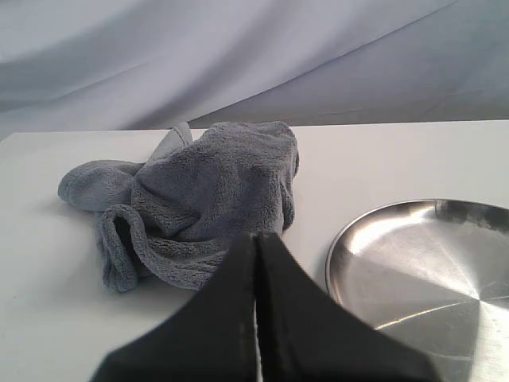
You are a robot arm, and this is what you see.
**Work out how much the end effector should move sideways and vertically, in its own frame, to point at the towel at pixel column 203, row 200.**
left: 49 millimeters and down: 83 millimeters

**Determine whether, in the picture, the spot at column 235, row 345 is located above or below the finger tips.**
below

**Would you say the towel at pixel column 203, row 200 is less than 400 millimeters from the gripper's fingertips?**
yes

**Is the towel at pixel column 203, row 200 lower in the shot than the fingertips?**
no

